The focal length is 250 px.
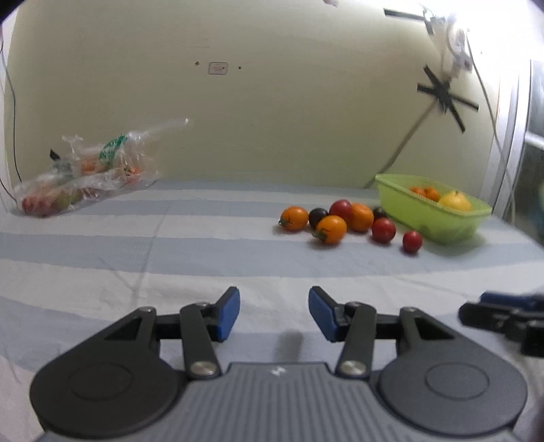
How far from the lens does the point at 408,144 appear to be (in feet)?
1.61

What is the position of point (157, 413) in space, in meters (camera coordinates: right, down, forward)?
(-0.027, 0.040, 0.040)

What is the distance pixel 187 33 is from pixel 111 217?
338 mm

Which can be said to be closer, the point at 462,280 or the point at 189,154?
the point at 462,280

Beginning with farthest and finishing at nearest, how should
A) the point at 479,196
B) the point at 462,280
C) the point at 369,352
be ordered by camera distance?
the point at 479,196 → the point at 462,280 → the point at 369,352

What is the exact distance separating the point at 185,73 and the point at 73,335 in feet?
1.39

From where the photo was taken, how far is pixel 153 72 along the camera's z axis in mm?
344

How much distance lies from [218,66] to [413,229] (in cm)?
41.4

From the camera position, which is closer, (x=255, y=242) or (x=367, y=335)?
(x=367, y=335)

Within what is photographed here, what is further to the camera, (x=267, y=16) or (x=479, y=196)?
(x=479, y=196)

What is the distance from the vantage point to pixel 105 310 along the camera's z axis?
0.493ft

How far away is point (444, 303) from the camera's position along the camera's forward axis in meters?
0.19

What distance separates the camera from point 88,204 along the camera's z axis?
0.30 meters

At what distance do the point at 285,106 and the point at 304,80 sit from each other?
0.06 meters

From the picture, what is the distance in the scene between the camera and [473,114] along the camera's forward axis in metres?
0.47

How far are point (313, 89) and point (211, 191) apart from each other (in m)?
0.26

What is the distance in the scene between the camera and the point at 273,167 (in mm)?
473

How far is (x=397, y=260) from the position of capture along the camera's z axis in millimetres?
249

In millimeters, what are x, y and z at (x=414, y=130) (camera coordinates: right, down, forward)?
(305, -227, 474)

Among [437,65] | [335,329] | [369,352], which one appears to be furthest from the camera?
[437,65]

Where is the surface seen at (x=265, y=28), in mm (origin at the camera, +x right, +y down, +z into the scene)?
(-22, -360, 343)

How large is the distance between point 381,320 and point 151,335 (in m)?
0.09

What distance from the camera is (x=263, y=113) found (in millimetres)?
421
